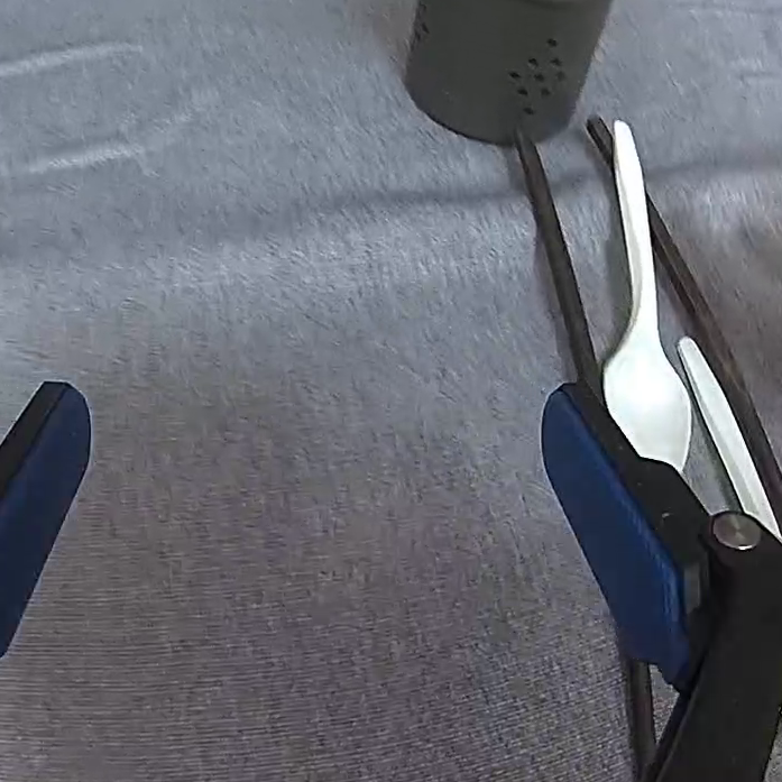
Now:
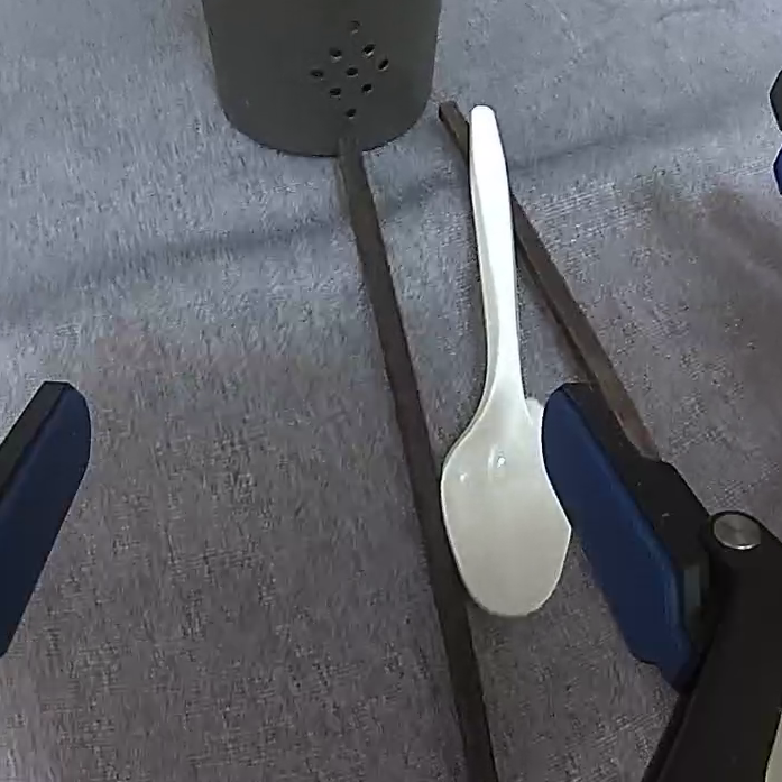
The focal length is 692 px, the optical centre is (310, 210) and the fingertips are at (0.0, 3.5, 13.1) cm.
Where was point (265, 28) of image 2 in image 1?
[481, 31]
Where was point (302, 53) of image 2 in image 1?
[507, 56]
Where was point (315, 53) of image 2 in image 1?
[517, 58]
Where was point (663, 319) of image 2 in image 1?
[752, 301]
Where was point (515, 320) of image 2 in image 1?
[652, 281]
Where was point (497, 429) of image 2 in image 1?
[640, 356]
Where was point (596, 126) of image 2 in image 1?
[695, 153]
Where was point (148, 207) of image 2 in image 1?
[355, 160]
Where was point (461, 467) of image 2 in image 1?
[616, 380]
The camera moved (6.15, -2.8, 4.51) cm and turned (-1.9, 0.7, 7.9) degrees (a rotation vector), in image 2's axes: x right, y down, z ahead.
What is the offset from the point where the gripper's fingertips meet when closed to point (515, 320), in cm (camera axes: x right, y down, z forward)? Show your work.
Match in image 1: (652, 281)
Lens distortion: too large to triangulate
Depth ≈ 16.8 cm
Right of the camera ≈ 5.2 cm
Down from the camera ≈ 2.8 cm
From the fingertips = (right, down, depth) − fingertips = (5.2, 2.8, 16.8) − (0.0, 3.5, 13.1) = (5.2, -0.7, 3.7) cm
If I closed now, would that point be between the fingertips? no
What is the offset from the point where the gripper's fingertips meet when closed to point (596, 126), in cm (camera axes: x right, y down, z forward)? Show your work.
Match in image 1: (695, 153)
Lens distortion: too large to triangulate
Depth ≈ 22.8 cm
Right of the camera ≈ 10.1 cm
Down from the camera ≈ -3.0 cm
From the fingertips = (right, down, depth) − fingertips = (10.1, -3.0, 22.8) − (0.0, 3.5, 13.1) = (10.1, -6.5, 9.7) cm
If I closed now, would that point be between the fingertips? no
